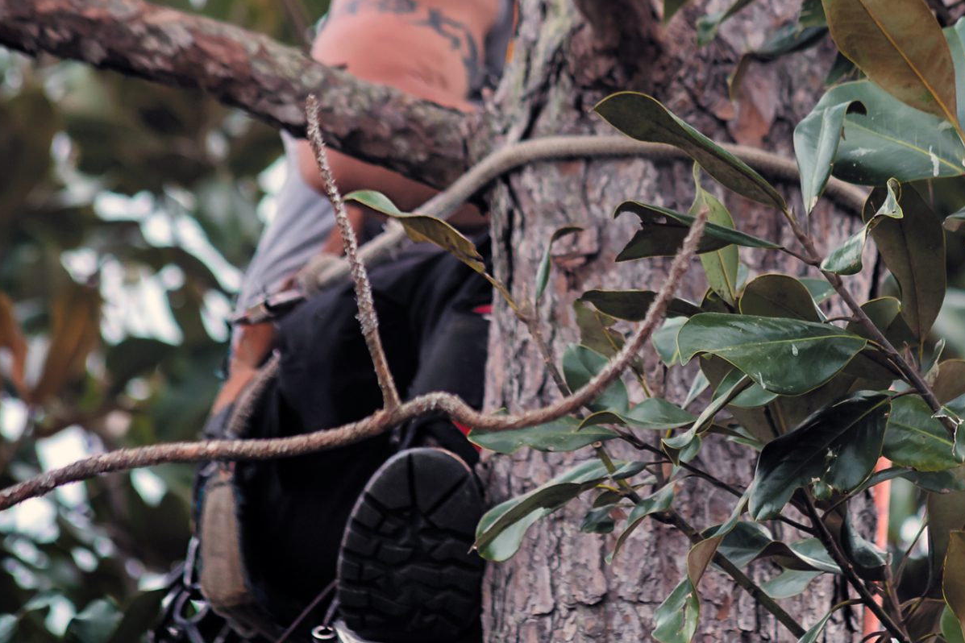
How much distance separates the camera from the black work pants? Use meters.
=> About 1.6 meters
